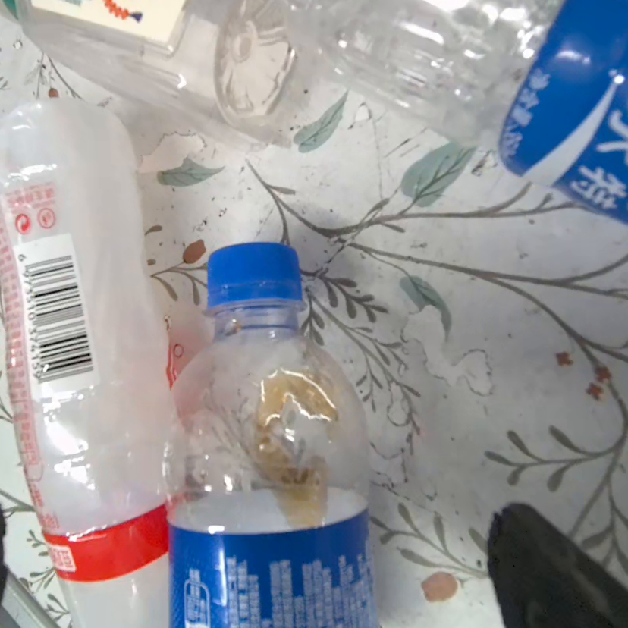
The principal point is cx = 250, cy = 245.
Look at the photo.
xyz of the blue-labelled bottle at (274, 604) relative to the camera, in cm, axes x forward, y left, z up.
(11.6, -0.5, -7.8)

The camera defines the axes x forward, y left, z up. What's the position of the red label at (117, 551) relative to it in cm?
(15.3, 4.1, -8.7)

